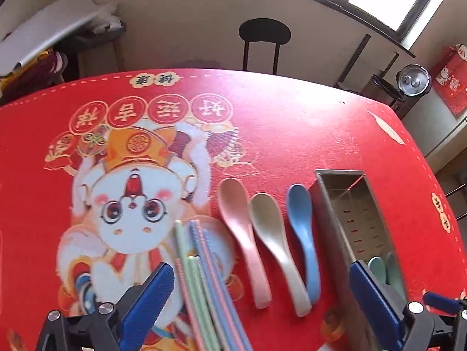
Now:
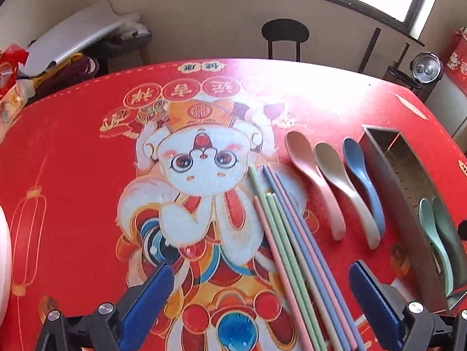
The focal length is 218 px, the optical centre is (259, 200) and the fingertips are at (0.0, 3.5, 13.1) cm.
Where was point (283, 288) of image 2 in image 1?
out of view
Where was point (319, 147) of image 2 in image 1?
[257, 199]
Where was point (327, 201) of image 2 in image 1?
[252, 268]
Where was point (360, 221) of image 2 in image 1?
[288, 289]
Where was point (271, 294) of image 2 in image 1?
out of view
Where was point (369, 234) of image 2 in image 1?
[297, 303]
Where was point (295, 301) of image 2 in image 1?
out of view
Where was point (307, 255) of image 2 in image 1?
[225, 324]
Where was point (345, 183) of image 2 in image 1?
[279, 245]
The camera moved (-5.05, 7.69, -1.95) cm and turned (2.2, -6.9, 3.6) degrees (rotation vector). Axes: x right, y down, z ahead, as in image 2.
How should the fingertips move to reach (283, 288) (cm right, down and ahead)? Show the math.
In image 1: out of view, so can't triangulate
Estimated depth ~ 19.0 cm
Right of the camera ~ 2.2 cm
Down from the camera ~ 8.1 cm
From the fingertips = (right, down, depth) - fingertips = (2.2, 8.1, 19.0) - (0.0, 3.5, 13.1) = (2.2, 4.6, 5.9) cm
Between the fingers? no
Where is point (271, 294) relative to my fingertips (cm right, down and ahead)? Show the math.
In image 1: out of view, so can't triangulate
Estimated depth ~ 18.6 cm
Right of the camera ~ 1.1 cm
Down from the camera ~ 8.5 cm
From the fingertips = (right, down, depth) - fingertips = (1.1, 8.5, 18.6) - (0.0, 3.5, 13.1) = (1.1, 5.0, 5.5) cm
Between the fingers? no
